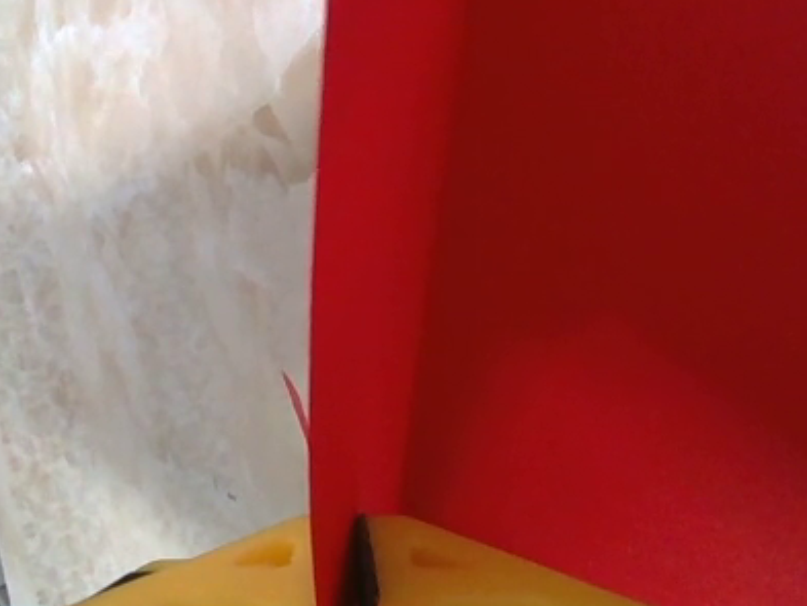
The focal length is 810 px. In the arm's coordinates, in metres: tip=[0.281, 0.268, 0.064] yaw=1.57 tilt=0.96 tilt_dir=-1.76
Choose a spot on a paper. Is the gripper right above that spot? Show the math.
Paper: pixel (678, 261)
Where the gripper would land: (601, 434)
Offset right in the picture ≈ 0.008 m
Offset up in the picture ≈ 0.028 m
Picture right, in the arm's axes = (cos(yaw), sin(yaw)) = (cos(1.57), sin(1.57)) = (0.001, 1.000)
Picture up, in the arm's axes = (-sin(yaw), cos(yaw)) = (-1.000, 0.001)
Move = offset right × picture right + offset up × picture up = 0.008 × (0.001, 1.000) + 0.028 × (-1.000, 0.001) = (-0.028, 0.008) m
Goal = tip + move = (0.281, 0.268) + (-0.028, 0.008) = (0.253, 0.276) m
Distance to move = √((-0.028)² + 0.008²) = 0.029 m
Lined up (within 0.02 m)? 0.029 ≥ 0.02, so no
